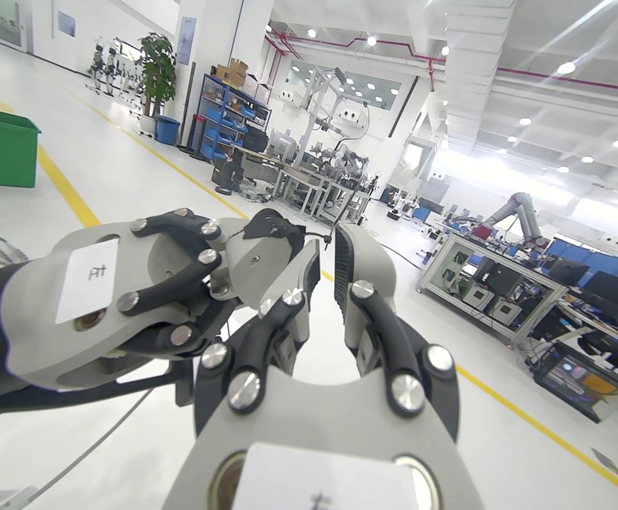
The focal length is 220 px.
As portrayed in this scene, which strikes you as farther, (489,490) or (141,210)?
(141,210)

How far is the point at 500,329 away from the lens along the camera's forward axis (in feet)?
8.52

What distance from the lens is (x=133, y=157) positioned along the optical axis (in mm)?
3255

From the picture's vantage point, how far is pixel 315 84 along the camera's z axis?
395.6cm

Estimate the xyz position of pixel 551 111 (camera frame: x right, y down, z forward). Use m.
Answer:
(5.163, -2.922, 4.957)

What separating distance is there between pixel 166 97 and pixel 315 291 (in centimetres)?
563.5

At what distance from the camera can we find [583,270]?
246.3 cm

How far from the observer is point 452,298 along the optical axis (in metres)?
2.80

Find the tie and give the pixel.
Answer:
[315,235]

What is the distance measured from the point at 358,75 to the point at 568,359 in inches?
320.29

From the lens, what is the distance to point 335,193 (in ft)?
14.29

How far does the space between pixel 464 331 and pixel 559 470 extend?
4.161 ft

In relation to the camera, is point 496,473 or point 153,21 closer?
point 496,473

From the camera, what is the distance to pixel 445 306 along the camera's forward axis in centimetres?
295.5

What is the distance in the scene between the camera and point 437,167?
7.17 meters

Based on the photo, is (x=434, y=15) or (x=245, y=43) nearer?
(x=434, y=15)

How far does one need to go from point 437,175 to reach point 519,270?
208.58 inches

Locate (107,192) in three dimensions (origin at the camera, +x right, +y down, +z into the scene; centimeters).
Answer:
(-214.2, -44.5, 209.8)
